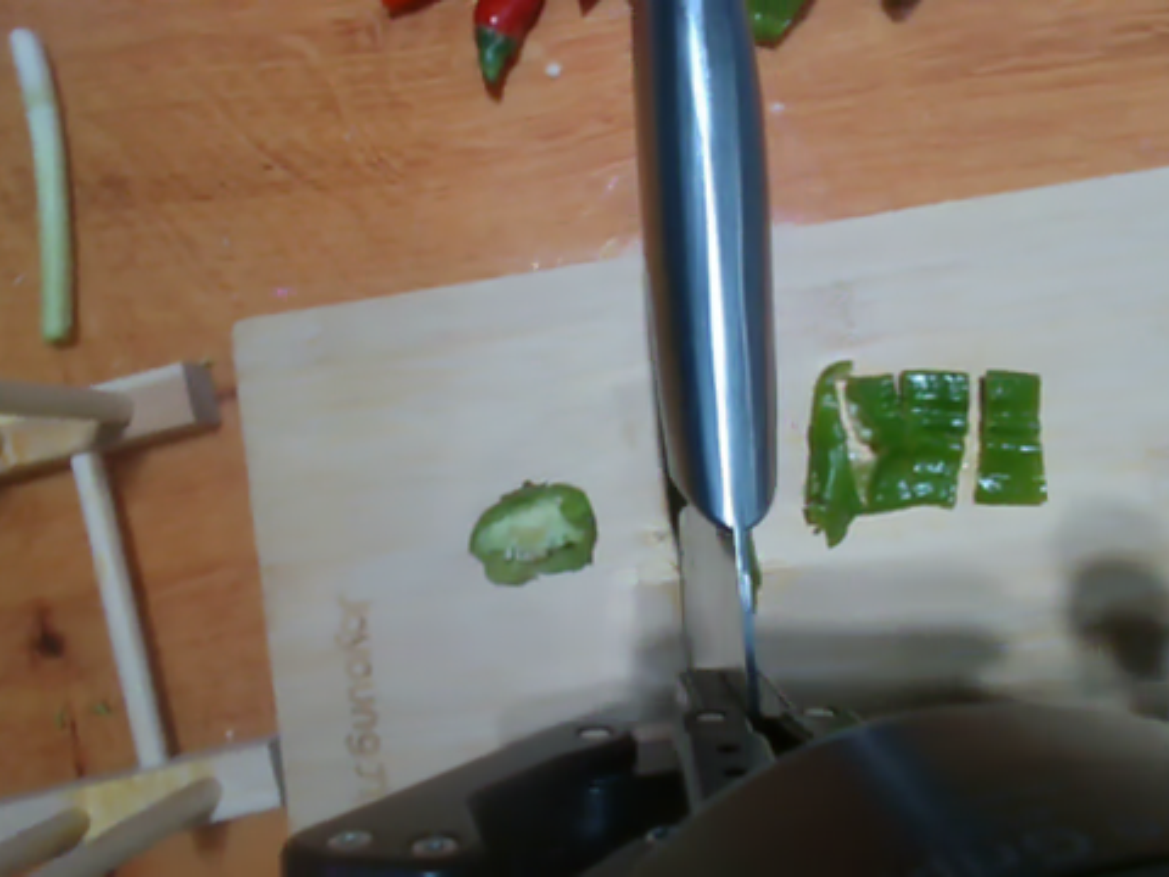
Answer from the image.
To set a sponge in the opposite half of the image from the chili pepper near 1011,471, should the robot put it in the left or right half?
Left.
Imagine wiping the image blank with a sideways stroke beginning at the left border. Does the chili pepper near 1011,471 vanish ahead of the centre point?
No.
